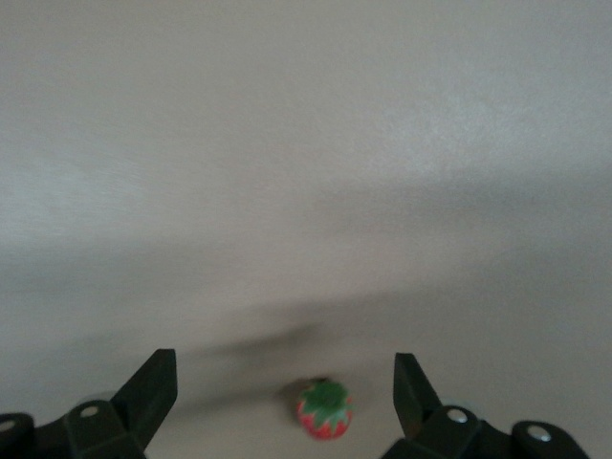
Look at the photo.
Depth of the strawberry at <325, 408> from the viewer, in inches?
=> It's 8.0 in away.
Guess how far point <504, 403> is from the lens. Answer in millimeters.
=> Looks like 237 mm.
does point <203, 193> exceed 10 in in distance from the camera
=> no
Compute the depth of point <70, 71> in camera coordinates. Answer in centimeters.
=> 19.5 cm.
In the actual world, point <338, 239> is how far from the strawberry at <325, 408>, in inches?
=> About 3.7 in, straight-line.
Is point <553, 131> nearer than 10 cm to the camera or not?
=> no
